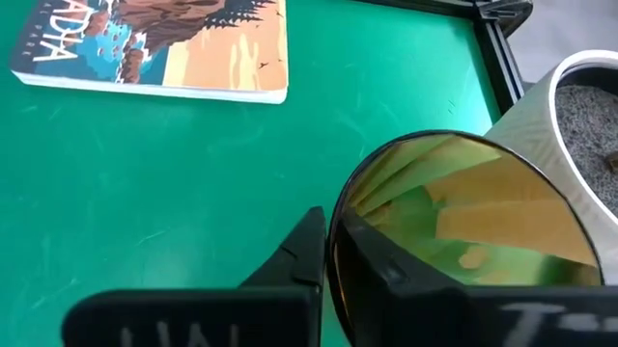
Looking at the spot at (215,235) and the white pot at (579,145), the camera sits closer to the white pot at (579,145).
The straight-line distance between the spot at (595,33) and the spot at (233,278) is 2.933 metres.
The z-distance from the camera to the black frame rail at (497,48) is 0.420 metres.
The distance separating the black frame rail at (497,48) and the spot at (241,181) is roughly 0.387 metres.
Taking depth into account, the picture book at (155,48) and the white pot at (579,145) are 0.371 metres apart.
Between the cup at (463,222) and the spot at (121,279), the greater distance from the camera belongs to the spot at (121,279).
Along the camera's viewing axis, the picture book at (155,48) is 0.324 metres out.
